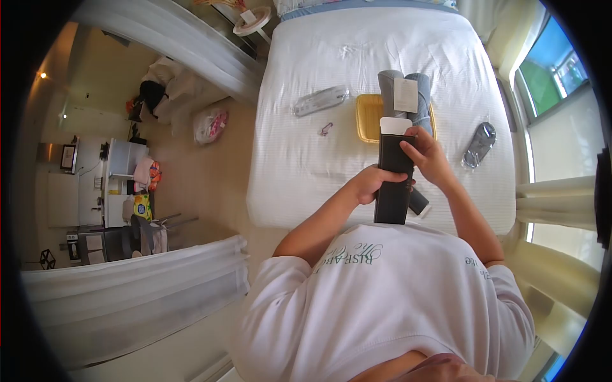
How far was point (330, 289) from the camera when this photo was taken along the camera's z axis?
20.3 centimetres

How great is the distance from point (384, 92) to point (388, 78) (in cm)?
6.2

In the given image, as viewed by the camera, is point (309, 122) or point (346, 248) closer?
point (346, 248)

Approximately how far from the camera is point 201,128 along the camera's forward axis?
1.69 m

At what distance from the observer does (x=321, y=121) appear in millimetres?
894

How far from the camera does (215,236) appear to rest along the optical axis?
1927mm

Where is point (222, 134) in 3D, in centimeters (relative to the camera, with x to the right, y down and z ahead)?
(-91.9, -67.0, 180.9)

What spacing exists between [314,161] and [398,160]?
577 millimetres

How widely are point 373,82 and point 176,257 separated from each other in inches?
55.07

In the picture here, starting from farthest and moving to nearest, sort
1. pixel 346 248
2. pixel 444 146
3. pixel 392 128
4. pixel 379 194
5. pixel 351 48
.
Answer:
1. pixel 351 48
2. pixel 444 146
3. pixel 379 194
4. pixel 392 128
5. pixel 346 248

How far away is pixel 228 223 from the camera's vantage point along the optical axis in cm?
186.7

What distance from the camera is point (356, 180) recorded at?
1.228 feet

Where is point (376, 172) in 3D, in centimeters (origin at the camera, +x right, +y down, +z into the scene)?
(12.3, -4.9, 35.1)

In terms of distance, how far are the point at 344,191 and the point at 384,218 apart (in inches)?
4.23

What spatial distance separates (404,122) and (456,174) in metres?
0.54

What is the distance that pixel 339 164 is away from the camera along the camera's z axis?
867 mm

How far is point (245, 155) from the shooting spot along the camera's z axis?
1.80m

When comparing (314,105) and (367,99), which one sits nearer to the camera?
(367,99)

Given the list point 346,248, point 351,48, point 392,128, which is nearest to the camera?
point 346,248

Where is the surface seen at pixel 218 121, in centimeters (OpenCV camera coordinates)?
(-96.1, -80.4, 177.8)

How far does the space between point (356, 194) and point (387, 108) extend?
1.706 ft

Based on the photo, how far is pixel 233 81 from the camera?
3.860 ft
